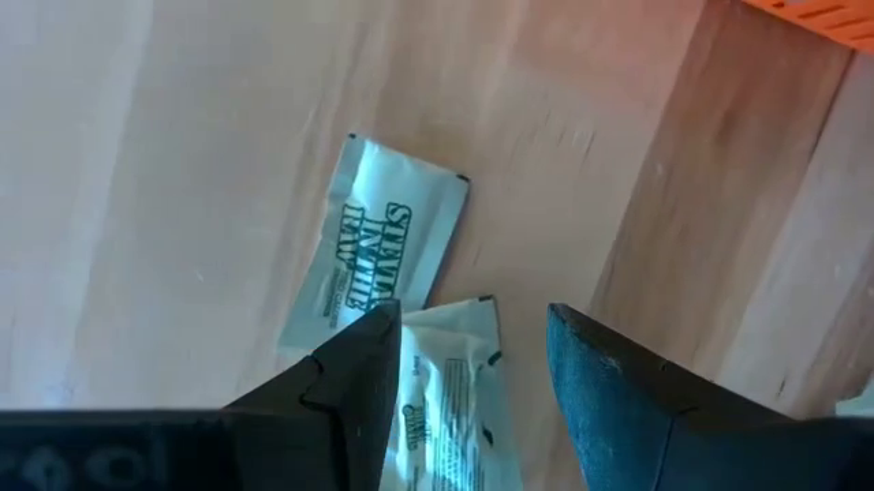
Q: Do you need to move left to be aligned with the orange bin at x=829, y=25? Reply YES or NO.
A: NO
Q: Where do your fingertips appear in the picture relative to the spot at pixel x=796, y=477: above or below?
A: above
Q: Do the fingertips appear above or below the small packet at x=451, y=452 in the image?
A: above
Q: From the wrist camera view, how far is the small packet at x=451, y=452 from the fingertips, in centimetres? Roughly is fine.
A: 4 cm
